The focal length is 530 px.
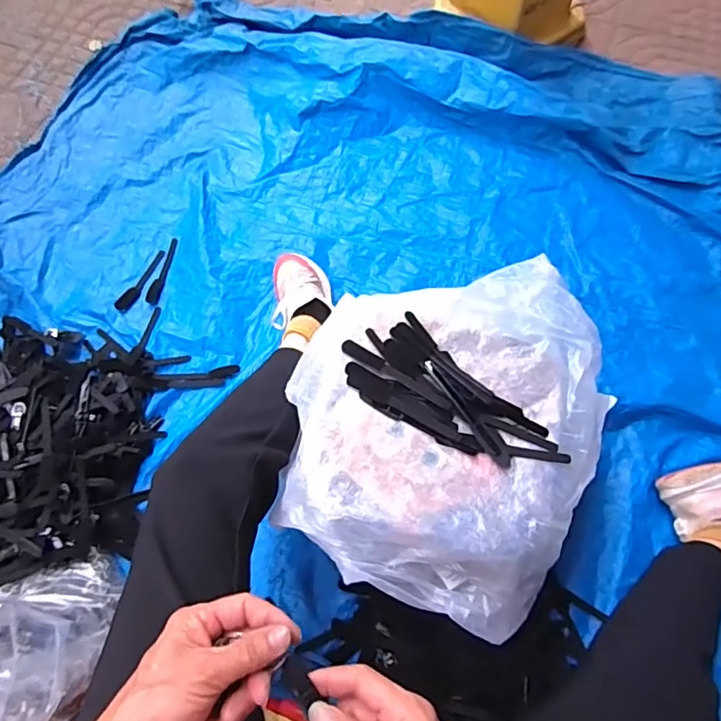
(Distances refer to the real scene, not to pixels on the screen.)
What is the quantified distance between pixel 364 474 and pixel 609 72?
1.107 m

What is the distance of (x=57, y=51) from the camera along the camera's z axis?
1.280m

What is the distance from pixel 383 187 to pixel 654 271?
533mm

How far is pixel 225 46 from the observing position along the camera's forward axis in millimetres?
1170

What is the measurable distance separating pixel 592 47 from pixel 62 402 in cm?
134.7

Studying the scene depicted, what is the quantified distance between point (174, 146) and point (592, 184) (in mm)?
863

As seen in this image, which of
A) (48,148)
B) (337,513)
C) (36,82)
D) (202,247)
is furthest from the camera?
(36,82)

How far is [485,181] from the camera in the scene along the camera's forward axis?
1.073 m

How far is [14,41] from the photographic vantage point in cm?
127.1

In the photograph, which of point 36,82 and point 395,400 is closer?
point 395,400

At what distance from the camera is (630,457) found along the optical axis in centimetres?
83.6

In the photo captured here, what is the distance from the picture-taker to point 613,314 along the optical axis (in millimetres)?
936

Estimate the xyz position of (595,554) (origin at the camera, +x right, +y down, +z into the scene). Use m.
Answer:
(0.344, 0.283, 0.777)

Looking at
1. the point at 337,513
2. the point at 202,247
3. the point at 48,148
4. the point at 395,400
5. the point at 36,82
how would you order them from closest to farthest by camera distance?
the point at 337,513 → the point at 395,400 → the point at 202,247 → the point at 48,148 → the point at 36,82

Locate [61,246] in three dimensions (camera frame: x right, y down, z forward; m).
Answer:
(-0.574, -0.218, 1.019)

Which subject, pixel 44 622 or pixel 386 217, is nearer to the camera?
pixel 44 622

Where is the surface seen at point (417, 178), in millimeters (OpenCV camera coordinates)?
(116, -368, 1075)

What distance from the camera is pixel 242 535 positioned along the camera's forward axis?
540 millimetres

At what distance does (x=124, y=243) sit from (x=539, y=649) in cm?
97.7

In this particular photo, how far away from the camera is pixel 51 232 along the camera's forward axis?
3.378 feet

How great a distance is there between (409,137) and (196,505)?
904 mm

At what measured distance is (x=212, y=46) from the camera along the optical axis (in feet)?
3.885

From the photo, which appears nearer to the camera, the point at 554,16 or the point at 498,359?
the point at 498,359
